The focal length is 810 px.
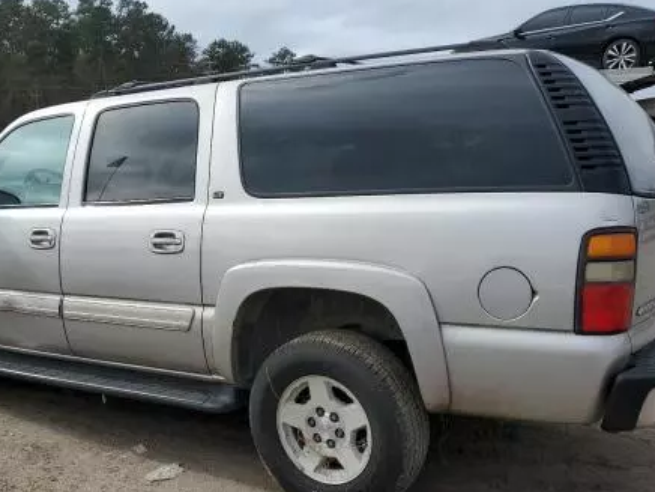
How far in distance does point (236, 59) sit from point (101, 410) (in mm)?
41930

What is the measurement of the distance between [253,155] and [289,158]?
197mm

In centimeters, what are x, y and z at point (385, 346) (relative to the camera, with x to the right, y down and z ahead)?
(25, 43, 346)

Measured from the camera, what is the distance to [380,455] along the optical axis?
3.21 meters

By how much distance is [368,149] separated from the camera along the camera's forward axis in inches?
134

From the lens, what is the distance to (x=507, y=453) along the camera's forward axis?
13.6 ft

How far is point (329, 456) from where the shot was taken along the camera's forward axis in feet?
11.2

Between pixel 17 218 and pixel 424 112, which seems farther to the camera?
pixel 17 218

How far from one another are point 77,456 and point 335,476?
1.50m

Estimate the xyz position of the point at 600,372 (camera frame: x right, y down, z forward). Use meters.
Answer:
(0.97, 0.45, 2.92)

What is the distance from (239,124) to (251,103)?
0.11 meters

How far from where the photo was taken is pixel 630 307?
2958mm

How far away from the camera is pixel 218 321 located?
3.62 m

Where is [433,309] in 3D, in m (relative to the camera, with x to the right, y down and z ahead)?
(0.41, 0.24, 3.11)

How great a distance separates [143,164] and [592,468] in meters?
2.69

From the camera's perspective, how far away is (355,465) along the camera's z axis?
3.33m

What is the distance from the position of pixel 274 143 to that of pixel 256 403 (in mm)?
1169

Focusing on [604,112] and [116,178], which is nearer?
[604,112]

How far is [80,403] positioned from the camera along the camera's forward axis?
493cm

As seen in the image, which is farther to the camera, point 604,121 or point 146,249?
point 146,249

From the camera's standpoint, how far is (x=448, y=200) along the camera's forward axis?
10.3 feet
